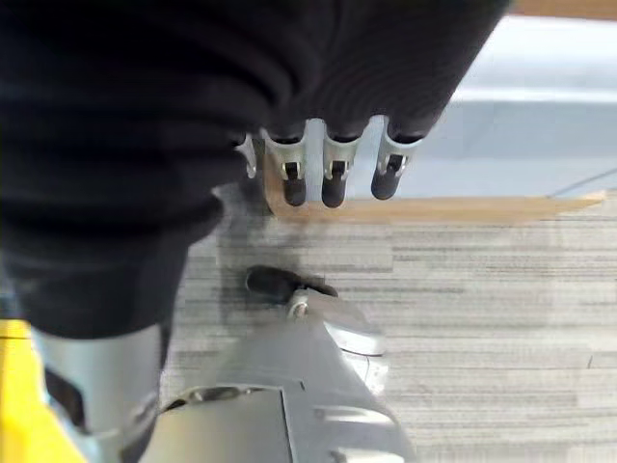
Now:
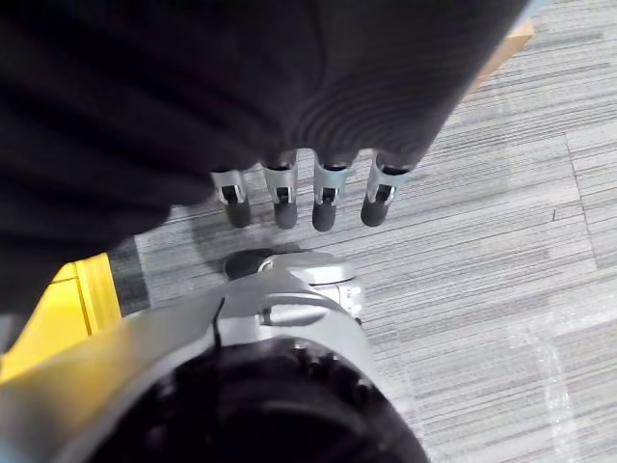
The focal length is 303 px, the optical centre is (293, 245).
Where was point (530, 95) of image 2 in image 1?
[587, 234]
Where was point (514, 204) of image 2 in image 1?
[550, 342]
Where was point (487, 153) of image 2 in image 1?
[531, 283]
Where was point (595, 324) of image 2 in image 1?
out of view
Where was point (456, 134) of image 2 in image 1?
[503, 256]
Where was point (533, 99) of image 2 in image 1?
[589, 239]
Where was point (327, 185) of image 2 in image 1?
moved
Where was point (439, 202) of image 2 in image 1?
[471, 320]
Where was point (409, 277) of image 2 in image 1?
[425, 390]
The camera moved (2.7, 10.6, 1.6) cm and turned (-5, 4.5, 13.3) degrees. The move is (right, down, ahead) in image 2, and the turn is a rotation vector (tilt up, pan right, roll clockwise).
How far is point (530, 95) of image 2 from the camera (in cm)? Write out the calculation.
Same point in image 1: (587, 234)
Lens distortion: small
Corrected for the turn = (587, 234) rotated by (5, -4.5, -13.3) degrees = (536, 148)
Disparity in y = 148 - 95 = 53 px
Pixels from centre = 148 - 245 = -97 px
Depth = (focal length * move down - pixels from centre * move ahead) / disparity = (303 * 10.6 - (-97) * 1.6) / 53 = (3211.8 - (-155.2)) / 53 = 3367 / 53 = 63.5 cm
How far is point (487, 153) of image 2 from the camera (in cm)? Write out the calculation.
Same point in image 1: (531, 283)
Lens distortion: small
Corrected for the turn = (531, 283) rotated by (5, -4.5, -13.3) degrees = (494, 205)
Disparity in y = 205 - 153 = 52 px
Pixels from centre = 205 - 245 = -40 px
Depth = (focal length * move down - pixels from centre * move ahead) / disparity = (303 * 10.6 - (-40) * 1.6) / 52 = (3211.8 - (-64)) / 52 = 3275.8 / 52 = 63.0 cm
